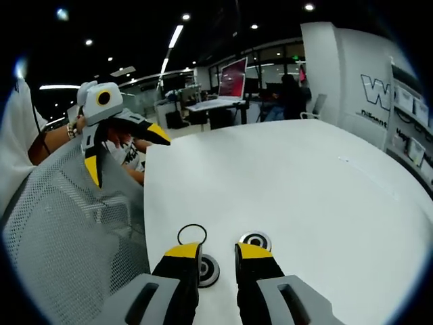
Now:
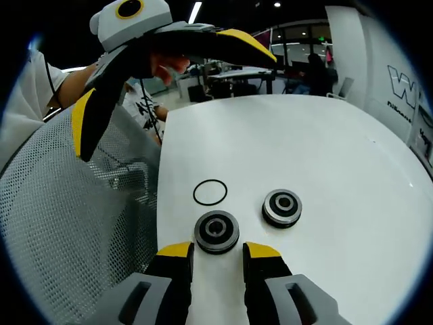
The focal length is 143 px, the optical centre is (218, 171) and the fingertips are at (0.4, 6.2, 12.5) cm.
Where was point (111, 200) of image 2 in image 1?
[97, 235]
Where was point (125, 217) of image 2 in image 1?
[112, 249]
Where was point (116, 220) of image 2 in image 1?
[103, 254]
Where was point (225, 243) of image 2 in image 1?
[209, 278]
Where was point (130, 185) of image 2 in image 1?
[112, 219]
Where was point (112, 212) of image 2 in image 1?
[99, 246]
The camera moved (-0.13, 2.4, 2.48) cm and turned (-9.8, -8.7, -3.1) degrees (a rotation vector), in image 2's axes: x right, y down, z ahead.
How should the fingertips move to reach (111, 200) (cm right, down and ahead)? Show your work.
Match in image 1: (97, 235)
Lens distortion: too large to triangulate
Estimated depth ≈ 14.5 cm
Right of the camera ≈ -13.8 cm
Down from the camera ≈ 3.7 cm
From the fingertips = (right, down, depth) − fingertips = (-13.8, 3.7, 14.5) − (0.4, 6.2, 12.5) = (-14.2, -2.5, 2.0) cm
Would the fingertips close on that exact spot? no
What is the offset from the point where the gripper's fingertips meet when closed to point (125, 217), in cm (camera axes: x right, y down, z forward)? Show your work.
Match in image 1: (112, 249)
Lens distortion: too large to triangulate
Estimated depth ≈ 15.1 cm
Right of the camera ≈ -12.0 cm
Down from the camera ≈ 5.8 cm
From the fingertips = (right, down, depth) − fingertips = (-12.0, 5.8, 15.1) − (0.4, 6.2, 12.5) = (-12.4, -0.4, 2.6) cm
Would the fingertips close on that exact spot? no
